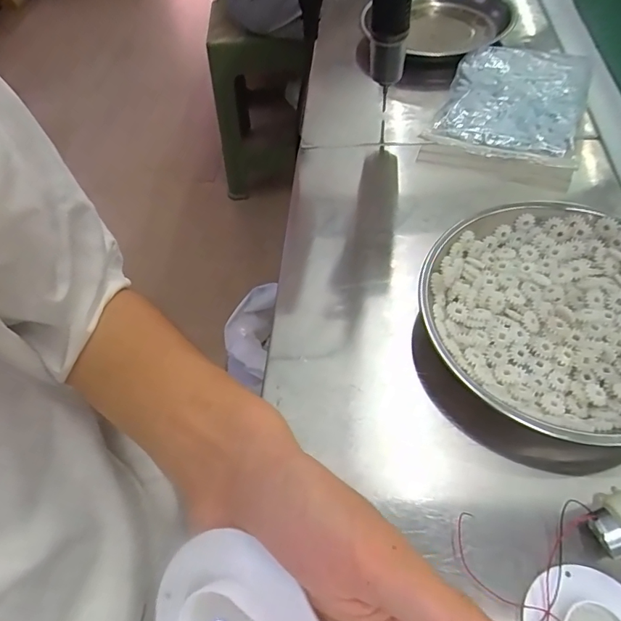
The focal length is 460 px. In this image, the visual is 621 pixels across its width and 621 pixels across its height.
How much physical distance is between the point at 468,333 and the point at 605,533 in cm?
13.8

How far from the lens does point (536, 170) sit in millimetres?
430

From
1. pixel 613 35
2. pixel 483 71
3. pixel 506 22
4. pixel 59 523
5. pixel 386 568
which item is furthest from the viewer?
pixel 613 35

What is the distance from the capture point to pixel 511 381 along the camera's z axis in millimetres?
310

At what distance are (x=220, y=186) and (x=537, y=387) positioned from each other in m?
1.46

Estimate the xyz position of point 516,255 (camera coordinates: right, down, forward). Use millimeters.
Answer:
(162, -43, 360)

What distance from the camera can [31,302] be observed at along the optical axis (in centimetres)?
25.8

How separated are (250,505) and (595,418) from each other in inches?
9.17

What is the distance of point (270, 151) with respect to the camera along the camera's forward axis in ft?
4.26

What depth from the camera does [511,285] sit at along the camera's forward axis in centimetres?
34.1

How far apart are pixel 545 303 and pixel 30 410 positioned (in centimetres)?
37.1

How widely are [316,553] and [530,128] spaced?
17.41 inches

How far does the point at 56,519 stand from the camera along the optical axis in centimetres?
31.0

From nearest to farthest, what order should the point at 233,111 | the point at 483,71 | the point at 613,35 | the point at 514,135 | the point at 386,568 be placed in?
1. the point at 386,568
2. the point at 514,135
3. the point at 483,71
4. the point at 613,35
5. the point at 233,111

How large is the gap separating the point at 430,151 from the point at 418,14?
0.938ft

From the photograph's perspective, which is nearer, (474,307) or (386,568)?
(386,568)

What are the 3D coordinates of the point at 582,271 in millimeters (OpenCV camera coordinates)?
(202, -29, 340)

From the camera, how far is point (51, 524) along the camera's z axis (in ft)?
1.00

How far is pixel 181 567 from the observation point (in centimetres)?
17.8

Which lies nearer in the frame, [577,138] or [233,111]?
[577,138]

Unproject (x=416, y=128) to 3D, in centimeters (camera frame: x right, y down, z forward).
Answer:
(11.1, -19.1, 48.1)

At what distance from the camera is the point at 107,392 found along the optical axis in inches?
11.36

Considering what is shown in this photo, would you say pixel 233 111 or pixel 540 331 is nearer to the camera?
pixel 540 331
